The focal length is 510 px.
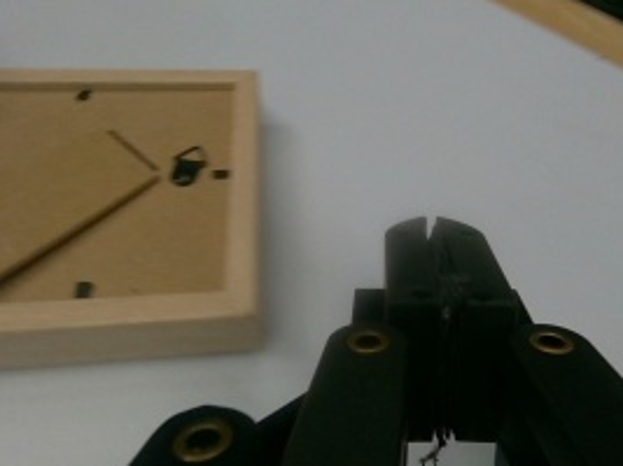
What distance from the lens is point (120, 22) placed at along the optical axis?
30.1 centimetres

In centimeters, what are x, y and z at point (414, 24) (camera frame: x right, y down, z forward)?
(6.3, -12.9, 30.8)

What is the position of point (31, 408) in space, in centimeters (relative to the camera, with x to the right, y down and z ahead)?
(-8.5, 5.4, 16.7)

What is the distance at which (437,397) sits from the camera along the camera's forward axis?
0.075 m

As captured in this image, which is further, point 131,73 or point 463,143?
point 463,143

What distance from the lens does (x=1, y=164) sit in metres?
0.191

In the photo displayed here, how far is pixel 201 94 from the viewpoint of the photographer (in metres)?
0.218

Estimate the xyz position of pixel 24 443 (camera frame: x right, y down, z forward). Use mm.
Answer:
(-84, 63, 161)

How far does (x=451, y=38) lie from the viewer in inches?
11.78

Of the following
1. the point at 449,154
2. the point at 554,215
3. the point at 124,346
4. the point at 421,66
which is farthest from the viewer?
the point at 421,66

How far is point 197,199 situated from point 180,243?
0.020 m

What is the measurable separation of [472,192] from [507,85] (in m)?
0.089

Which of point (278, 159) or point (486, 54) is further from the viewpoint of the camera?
point (486, 54)

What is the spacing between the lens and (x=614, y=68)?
0.285 m

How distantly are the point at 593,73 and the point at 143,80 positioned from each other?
0.245 metres

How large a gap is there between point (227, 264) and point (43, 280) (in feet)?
0.176

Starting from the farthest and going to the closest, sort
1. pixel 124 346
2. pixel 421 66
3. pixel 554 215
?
pixel 421 66 > pixel 554 215 > pixel 124 346

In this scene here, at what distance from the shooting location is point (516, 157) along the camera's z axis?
0.237m

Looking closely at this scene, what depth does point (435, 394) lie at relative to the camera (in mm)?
74

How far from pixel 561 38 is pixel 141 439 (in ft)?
1.028

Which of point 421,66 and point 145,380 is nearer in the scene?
point 145,380

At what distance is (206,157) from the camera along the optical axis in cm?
19.5

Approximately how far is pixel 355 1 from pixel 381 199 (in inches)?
6.59
